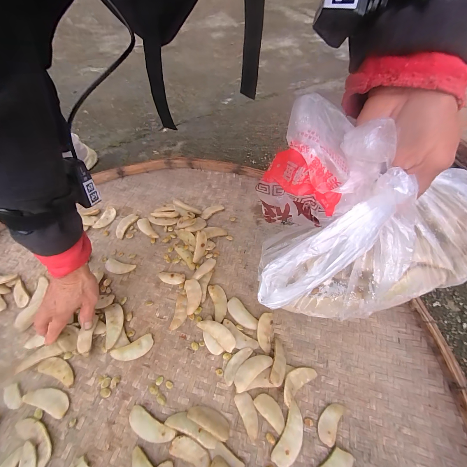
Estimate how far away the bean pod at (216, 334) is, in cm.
38.0
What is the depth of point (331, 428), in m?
0.319
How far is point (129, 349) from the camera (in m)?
0.364
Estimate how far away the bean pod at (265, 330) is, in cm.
38.7
